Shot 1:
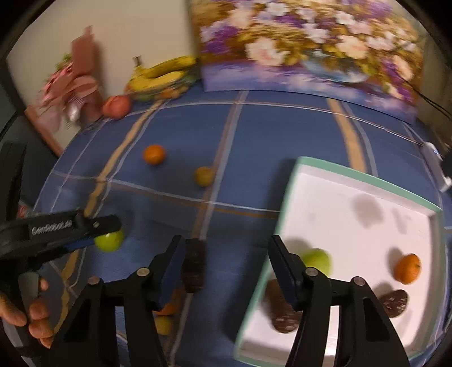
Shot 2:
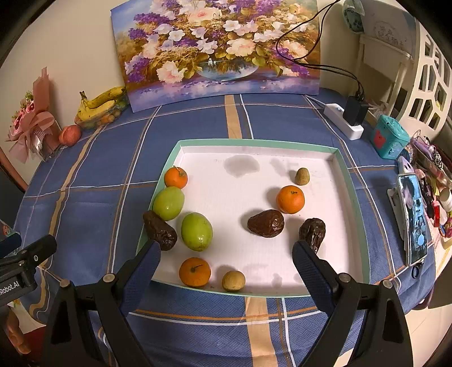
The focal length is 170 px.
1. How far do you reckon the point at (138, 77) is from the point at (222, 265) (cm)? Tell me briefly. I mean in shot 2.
Close to 51.9 cm.
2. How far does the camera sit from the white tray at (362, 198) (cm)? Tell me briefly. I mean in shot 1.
17.6 cm, roughly.
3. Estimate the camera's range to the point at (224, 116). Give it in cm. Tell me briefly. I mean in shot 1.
Estimated at 29.8 cm.
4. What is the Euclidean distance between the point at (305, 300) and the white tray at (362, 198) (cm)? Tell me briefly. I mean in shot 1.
Roughly 18.9 cm in a straight line.
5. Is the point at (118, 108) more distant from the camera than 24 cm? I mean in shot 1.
Yes.
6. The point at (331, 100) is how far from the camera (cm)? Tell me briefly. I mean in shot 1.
Estimated at 29.1 cm.
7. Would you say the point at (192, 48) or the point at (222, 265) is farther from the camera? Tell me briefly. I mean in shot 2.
The point at (192, 48) is more distant.
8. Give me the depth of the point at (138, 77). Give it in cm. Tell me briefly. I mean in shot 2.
Estimated at 37.1 cm.
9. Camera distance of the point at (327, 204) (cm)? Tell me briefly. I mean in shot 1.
Maybe 18.2 cm.
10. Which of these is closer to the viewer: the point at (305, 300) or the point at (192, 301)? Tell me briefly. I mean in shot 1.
The point at (305, 300), I think.
